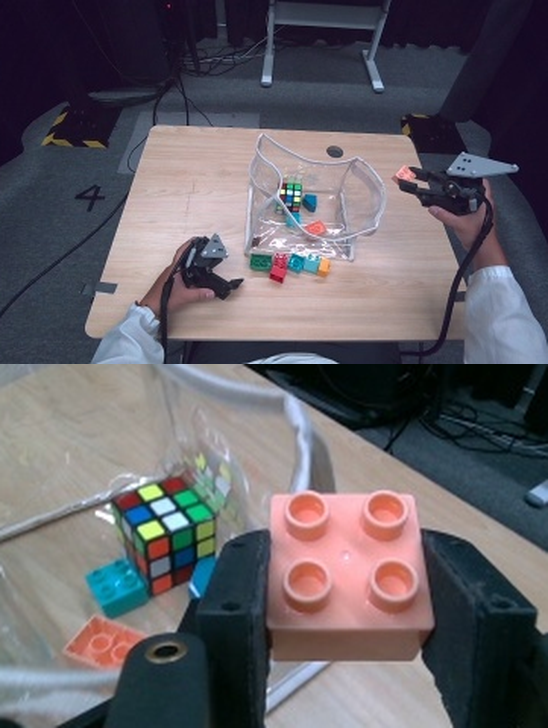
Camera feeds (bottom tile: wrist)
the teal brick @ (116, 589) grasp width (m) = 0.033
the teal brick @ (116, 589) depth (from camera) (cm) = 33.5
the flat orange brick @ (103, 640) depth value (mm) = 304
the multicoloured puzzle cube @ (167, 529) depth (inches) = 13.0
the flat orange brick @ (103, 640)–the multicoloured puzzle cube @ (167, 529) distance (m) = 0.082
